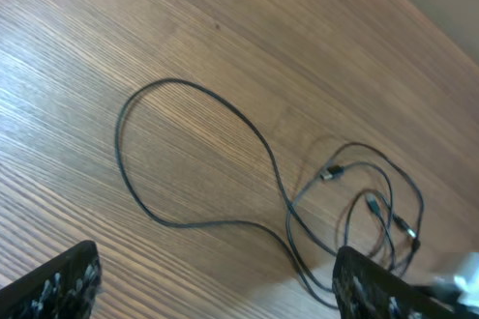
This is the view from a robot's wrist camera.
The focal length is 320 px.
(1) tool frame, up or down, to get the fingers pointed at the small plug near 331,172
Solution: down
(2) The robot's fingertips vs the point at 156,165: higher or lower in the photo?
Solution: lower
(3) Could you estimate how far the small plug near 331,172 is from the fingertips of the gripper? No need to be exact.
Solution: 0.33 metres
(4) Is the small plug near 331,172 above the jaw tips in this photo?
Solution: yes
